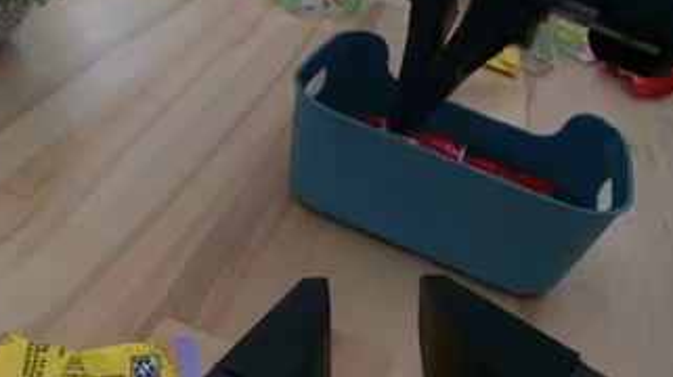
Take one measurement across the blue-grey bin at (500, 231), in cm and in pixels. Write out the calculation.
Actual span ≈ 13.6 cm
Opposite edges: (297, 109), (607, 224)
Apparent span = sqrt((607 - 297)^2 + (224 - 109)^2) = 331 px
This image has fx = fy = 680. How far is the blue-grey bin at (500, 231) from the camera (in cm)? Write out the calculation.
Depth = focal length * actual span / apparent span = 680 * 13.6 / 331 = 27.9 cm
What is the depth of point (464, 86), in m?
0.485
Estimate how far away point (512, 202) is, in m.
0.276
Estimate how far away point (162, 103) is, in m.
0.373
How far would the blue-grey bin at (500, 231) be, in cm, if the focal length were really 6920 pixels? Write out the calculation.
Depth = focal length * actual span / apparent span = 6920 * 13.6 / 331 = 284.3 cm
